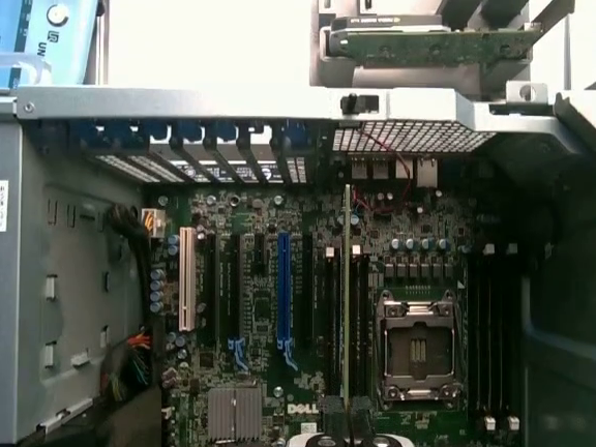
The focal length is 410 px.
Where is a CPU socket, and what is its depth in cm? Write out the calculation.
Location: (420, 351)
Endpoints: (416, 301), (421, 400)
Apparent size = √((421 − 416)² + (400 − 301)²) = 99 px
Physical size ≈ 8.5 cm
Depth = focal length × physical size / apparent size = 410 × 8.5 / 99 = 35.2 cm
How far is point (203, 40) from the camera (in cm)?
37.4
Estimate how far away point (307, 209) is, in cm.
35.7
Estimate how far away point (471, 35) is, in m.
0.301
